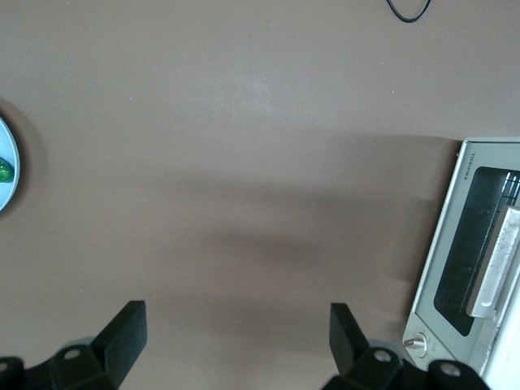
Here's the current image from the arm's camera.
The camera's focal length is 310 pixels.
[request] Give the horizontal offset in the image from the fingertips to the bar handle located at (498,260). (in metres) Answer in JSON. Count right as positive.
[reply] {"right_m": 0.270}
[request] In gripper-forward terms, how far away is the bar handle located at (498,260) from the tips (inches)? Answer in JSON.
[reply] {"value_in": 7.4}
